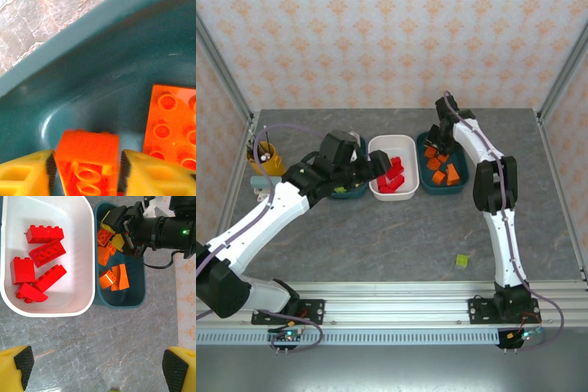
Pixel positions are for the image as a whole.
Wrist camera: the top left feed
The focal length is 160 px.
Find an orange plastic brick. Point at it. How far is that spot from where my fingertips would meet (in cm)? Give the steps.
Where the fingertips would meet: at (88, 156), depth ≈ 9.3 cm
Orange plastic brick: at (86, 149), depth ≈ 8.7 cm
Ahead = object depth − fingertip depth = 8.7 − 9.3 = -0.6 cm
Right of the fingertips ≈ -0.1 cm
Down from the fingertips ≈ -0.7 cm
Total distance = √(ahead² + right² + down²) = √((-0.6)² + (-0.1)² + (-0.7)²) = 0.9 cm
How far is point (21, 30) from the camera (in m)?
0.12
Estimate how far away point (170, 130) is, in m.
0.09
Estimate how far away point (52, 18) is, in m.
0.11
